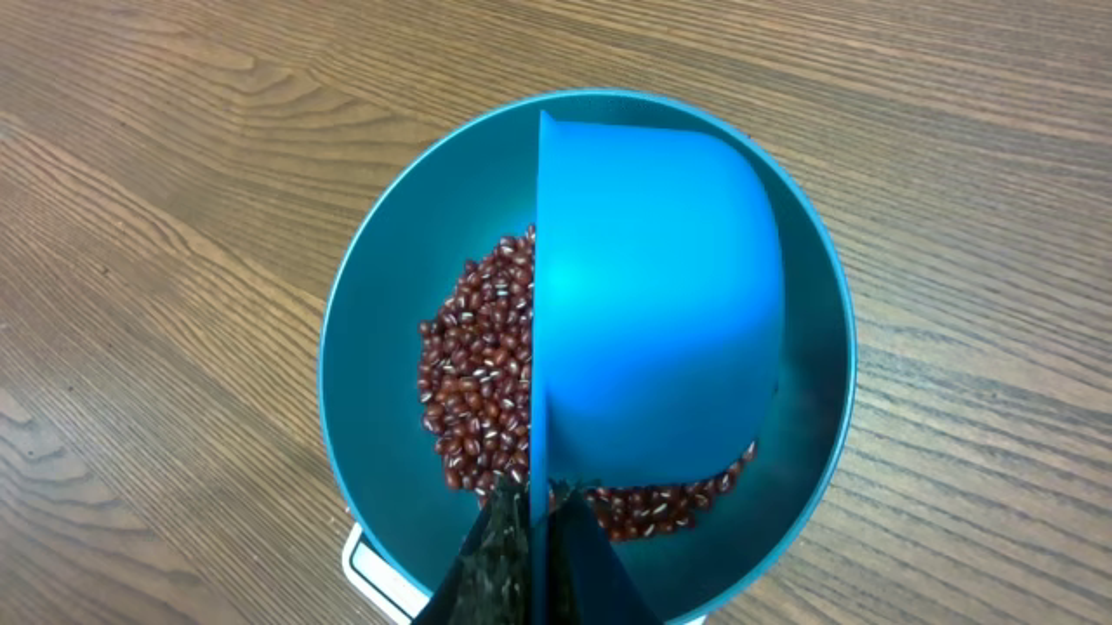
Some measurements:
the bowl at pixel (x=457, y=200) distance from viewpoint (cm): 21.8
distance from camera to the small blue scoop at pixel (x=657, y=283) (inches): 3.5
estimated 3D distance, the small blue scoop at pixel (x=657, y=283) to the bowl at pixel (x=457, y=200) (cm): 14.4
